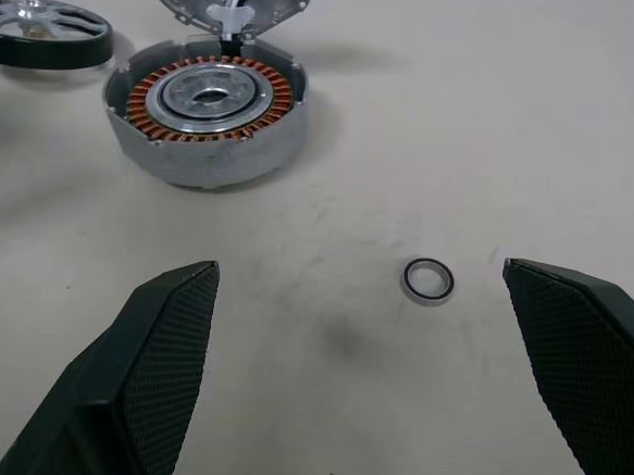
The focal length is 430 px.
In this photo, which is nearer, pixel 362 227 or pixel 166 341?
pixel 166 341

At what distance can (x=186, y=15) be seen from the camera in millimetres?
221

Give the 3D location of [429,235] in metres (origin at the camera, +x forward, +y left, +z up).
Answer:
(0.185, -0.048, 0.001)

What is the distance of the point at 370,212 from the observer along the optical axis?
0.19 metres

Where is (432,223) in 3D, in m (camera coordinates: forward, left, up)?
(0.189, -0.051, 0.006)

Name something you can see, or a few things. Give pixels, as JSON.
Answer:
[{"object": "small ring", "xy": [429, 282]}]

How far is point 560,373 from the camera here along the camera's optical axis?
0.08 meters

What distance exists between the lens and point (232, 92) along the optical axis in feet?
0.68

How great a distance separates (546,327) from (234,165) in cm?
13.7

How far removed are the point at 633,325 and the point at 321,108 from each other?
0.20 meters

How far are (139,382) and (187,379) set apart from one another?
2.0 centimetres

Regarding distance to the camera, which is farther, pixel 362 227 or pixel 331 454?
pixel 362 227

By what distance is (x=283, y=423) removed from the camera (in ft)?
0.43

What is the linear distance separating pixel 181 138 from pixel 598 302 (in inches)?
6.51

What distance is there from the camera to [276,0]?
21.6 cm

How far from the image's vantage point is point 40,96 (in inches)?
9.49

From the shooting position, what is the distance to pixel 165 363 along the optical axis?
2.79 inches
